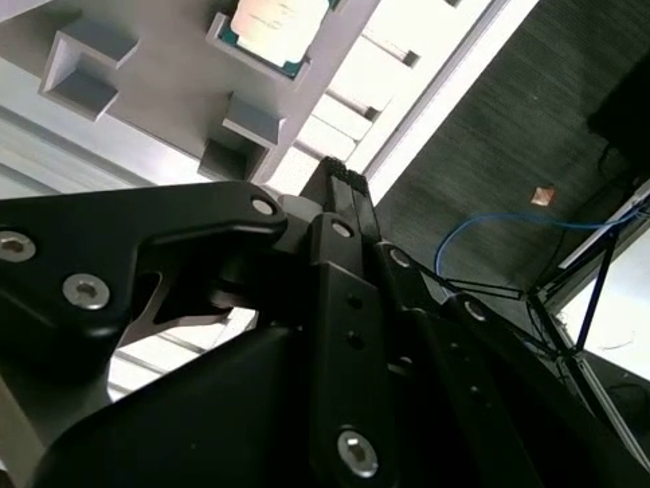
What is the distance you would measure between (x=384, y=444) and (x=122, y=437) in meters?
0.033

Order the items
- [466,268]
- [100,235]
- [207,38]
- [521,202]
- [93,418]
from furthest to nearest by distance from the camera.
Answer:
[466,268], [521,202], [207,38], [100,235], [93,418]

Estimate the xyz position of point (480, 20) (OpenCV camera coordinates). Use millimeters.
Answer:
(88, -127, 306)

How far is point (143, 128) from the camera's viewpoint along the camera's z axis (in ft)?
1.059

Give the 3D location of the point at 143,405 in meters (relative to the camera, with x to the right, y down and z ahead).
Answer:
(-0.023, 0.020, 0.065)

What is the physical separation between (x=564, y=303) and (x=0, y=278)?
1433mm

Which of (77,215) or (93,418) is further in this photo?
(77,215)

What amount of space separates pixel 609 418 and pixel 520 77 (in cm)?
72.3

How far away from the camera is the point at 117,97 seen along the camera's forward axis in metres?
0.310

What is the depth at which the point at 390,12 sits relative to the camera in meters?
0.298

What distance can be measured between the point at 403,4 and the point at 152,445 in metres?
0.290

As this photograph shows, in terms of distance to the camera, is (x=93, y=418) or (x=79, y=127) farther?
(x=79, y=127)

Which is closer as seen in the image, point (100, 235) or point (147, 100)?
point (100, 235)

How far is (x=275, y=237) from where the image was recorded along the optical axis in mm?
114

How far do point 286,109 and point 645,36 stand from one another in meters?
1.141

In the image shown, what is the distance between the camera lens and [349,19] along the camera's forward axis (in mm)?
293

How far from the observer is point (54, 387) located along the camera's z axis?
7.1cm

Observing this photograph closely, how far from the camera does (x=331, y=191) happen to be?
0.155 m

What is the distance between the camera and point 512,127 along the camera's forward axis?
1.254 meters

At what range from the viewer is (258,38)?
0.282 m

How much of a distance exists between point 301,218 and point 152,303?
0.045m

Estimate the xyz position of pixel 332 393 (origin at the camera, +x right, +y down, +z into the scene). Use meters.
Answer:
(0.001, 0.020, 0.073)

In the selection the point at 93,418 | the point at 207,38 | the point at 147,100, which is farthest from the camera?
the point at 147,100
